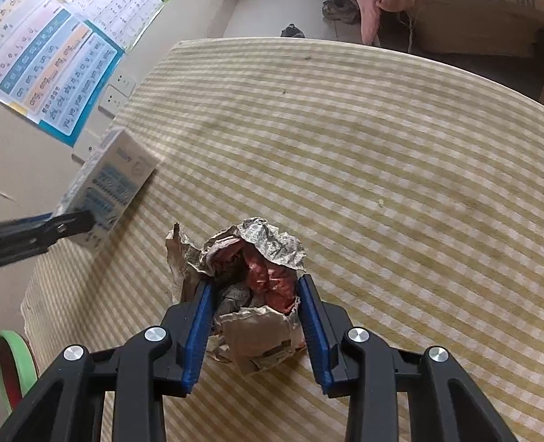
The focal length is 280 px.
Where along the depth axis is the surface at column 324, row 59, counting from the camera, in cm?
around 22.0 centimeters
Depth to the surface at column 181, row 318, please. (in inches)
around 3.4 inches
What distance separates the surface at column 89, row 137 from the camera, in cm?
around 62.1 centimeters
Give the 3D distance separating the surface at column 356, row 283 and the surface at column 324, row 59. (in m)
around 0.197 meters
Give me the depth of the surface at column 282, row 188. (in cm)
around 19.2 centimeters
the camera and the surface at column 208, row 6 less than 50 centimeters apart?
no
